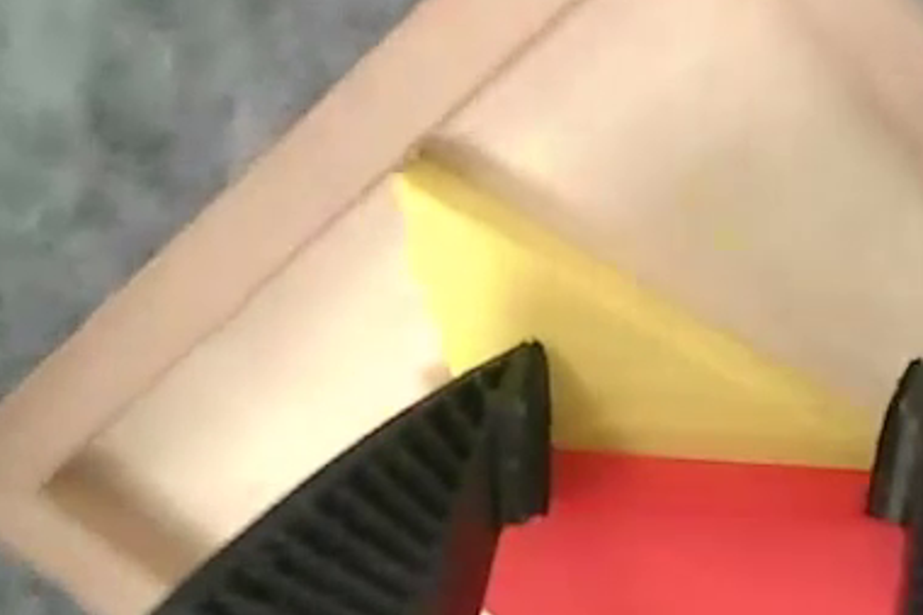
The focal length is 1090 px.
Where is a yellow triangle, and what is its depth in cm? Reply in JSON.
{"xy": [649, 380], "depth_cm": 12.3}
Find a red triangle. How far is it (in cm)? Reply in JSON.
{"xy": [712, 599], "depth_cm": 13.1}
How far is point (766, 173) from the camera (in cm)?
11.8
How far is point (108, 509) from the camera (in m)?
0.13
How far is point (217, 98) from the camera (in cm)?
11.8
